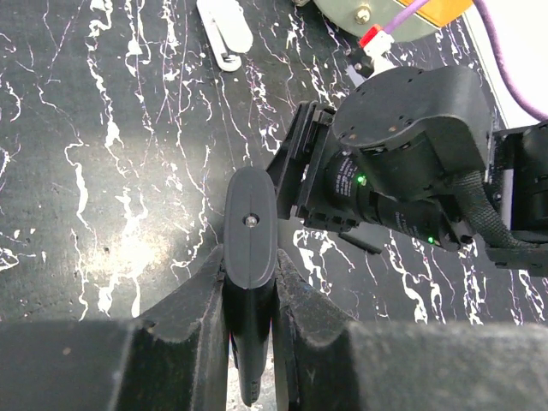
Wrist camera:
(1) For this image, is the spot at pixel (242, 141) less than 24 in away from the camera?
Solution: Yes.
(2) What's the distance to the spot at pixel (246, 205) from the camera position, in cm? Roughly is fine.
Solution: That's 10 cm.
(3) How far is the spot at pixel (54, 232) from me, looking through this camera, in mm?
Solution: 316 mm, roughly.
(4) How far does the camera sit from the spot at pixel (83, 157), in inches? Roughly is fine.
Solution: Estimated at 14 in.
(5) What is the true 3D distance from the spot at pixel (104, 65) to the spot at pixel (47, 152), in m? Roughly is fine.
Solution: The distance is about 0.11 m.
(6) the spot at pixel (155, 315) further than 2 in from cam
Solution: Yes.
